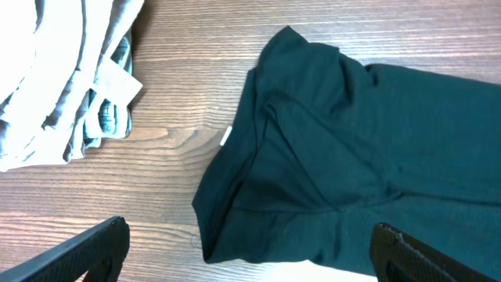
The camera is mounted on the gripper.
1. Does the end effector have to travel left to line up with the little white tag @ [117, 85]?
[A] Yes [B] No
[A] Yes
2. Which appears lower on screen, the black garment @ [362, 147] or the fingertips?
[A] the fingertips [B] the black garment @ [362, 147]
[A] the fingertips
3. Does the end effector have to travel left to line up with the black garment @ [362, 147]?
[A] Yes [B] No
[B] No
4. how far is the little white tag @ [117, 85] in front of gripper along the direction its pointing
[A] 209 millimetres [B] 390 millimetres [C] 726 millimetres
[A] 209 millimetres
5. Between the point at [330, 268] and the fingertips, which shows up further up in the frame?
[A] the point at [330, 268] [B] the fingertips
[B] the fingertips
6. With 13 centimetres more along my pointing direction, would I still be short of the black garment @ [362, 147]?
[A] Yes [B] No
[A] Yes
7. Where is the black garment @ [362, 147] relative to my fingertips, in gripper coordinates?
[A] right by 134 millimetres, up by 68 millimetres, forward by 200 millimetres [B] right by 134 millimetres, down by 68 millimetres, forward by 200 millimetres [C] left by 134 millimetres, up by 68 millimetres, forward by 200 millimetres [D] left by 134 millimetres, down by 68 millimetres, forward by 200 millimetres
[B] right by 134 millimetres, down by 68 millimetres, forward by 200 millimetres
